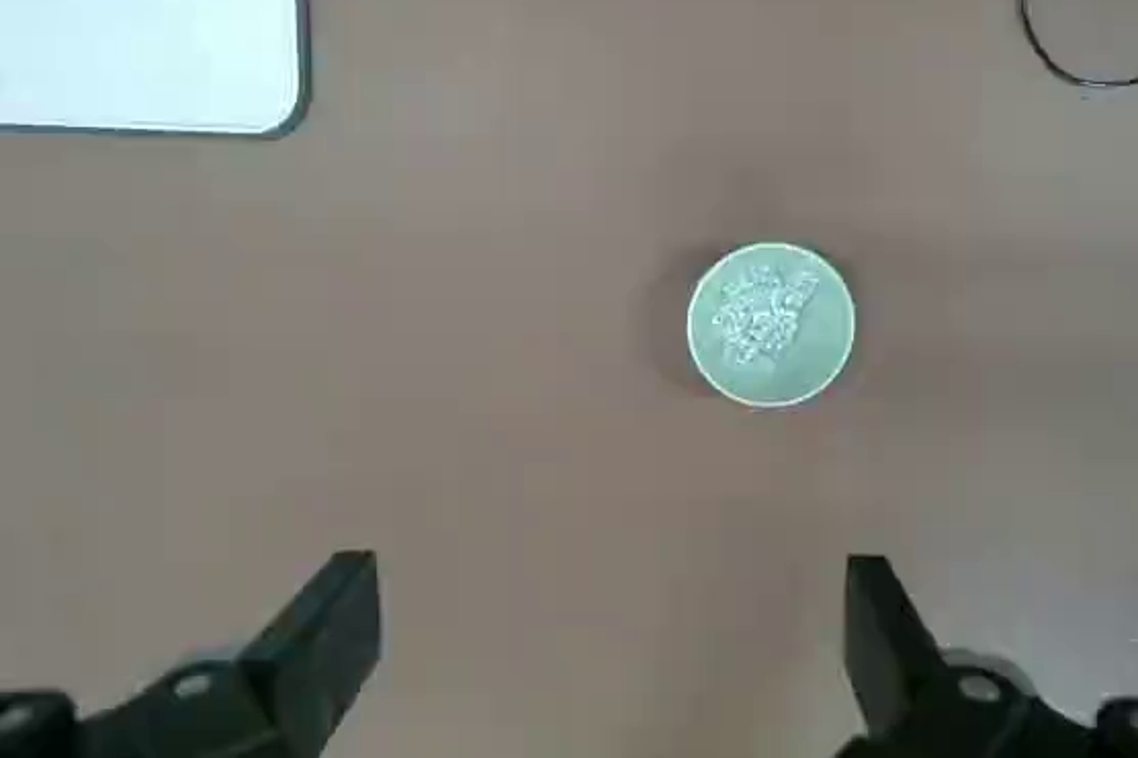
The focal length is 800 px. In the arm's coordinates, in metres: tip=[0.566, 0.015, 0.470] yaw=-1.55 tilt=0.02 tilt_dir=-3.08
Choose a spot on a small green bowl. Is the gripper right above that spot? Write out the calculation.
Small green bowl: at (807, 365)
Where the gripper would land: (657, 285)
Gap right in the picture ≈ 0.110 m
Gap up in the picture ≈ -0.054 m
Picture right, in the arm's axes = (cos(yaw), sin(yaw)) = (cos(-1.55), sin(-1.55)) = (0.021, -1.000)
Picture up, in the arm's axes = (-sin(yaw), cos(yaw)) = (1.000, 0.021)
Move = gap right × picture right + gap up × picture up = 0.110 × (0.021, -1.000) + (-0.054) × (1.000, 0.021) = (-0.052, -0.111) m
New position = tip + move = (0.566, 0.015) + (-0.052, -0.111) = (0.514, -0.096) m
Distance to move = √((-0.052)² + (-0.111)²) = 0.123 m
Lined up (within 0.02 m)? 0.123 ≥ 0.02, so no
